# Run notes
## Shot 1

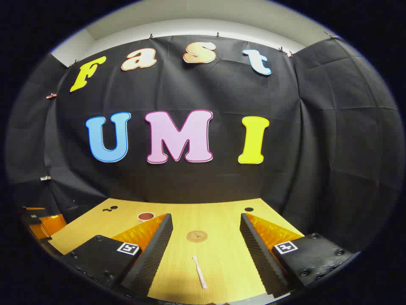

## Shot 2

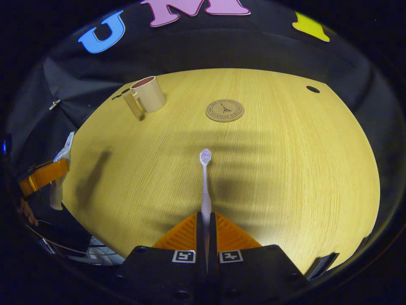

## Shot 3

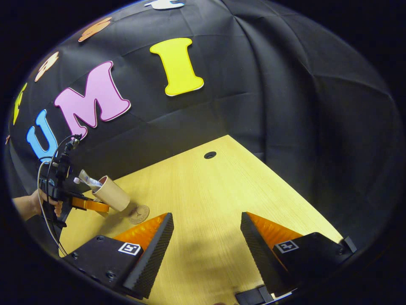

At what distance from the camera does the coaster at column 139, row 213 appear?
34.5 cm

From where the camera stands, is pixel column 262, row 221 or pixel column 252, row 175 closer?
pixel column 262, row 221

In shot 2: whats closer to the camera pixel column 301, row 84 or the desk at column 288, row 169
the desk at column 288, row 169

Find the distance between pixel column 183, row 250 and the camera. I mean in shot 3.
21.1 cm

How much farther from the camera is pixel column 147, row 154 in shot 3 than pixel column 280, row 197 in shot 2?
44.2 cm

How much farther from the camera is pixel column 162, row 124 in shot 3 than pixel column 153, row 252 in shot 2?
50.2 cm

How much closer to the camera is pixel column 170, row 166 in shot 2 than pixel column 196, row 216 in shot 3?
6.0 cm

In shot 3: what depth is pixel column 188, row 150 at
65.2 cm

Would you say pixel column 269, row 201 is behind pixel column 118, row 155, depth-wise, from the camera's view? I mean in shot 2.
no

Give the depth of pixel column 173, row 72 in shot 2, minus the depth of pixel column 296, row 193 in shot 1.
-18.0 cm

